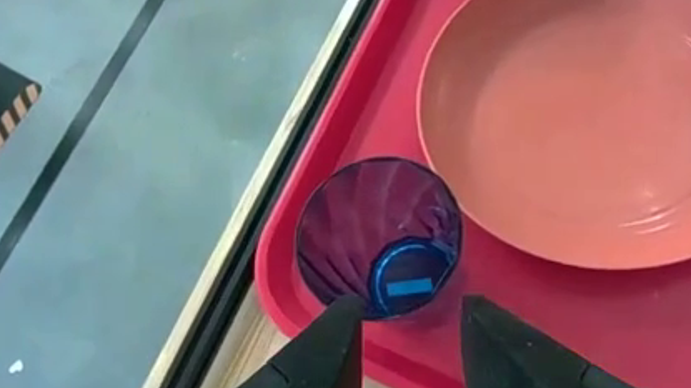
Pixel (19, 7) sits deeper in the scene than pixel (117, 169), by 1.6 feet.
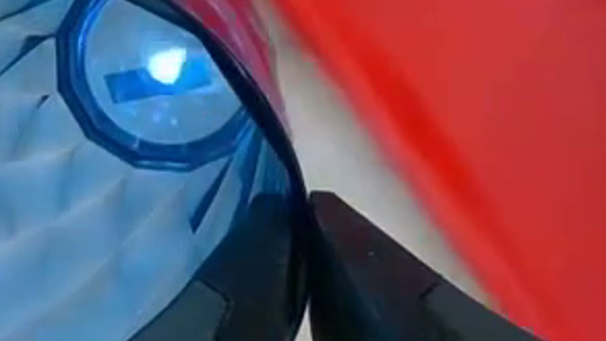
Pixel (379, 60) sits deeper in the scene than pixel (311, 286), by 0.5 feet.
